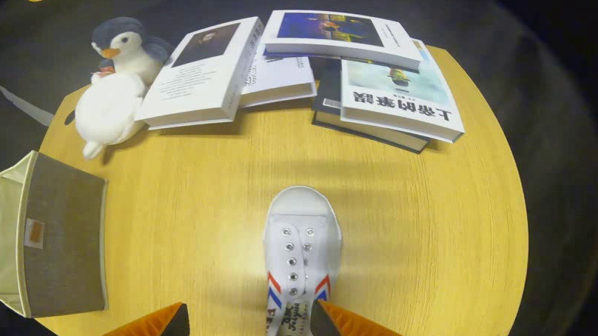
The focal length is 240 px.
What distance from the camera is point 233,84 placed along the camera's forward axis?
0.313 meters

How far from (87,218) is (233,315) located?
30.1cm

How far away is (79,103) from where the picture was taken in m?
0.303

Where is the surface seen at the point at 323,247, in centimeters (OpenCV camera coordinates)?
(2.8, 9.7, 25.0)

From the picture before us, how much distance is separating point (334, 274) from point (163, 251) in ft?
0.820

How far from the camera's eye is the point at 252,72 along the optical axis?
35.6cm

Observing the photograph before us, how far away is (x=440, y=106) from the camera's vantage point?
0.296 meters

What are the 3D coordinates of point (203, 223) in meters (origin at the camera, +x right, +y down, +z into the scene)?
(-0.134, 0.089, 0.317)

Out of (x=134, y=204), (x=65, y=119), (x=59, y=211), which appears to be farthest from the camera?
(x=65, y=119)

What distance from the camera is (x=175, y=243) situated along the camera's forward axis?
0.999ft

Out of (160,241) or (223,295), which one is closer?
(223,295)

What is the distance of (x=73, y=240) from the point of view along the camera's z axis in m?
0.232

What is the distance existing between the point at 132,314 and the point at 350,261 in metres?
0.360

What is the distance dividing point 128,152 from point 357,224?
42.5 centimetres

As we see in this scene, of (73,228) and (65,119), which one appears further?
(65,119)

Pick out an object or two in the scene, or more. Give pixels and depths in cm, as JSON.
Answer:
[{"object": "desk", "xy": [421, 232], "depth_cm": 30.2}]

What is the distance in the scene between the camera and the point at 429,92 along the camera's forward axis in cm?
30.8

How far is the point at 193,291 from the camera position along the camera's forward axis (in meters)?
0.274
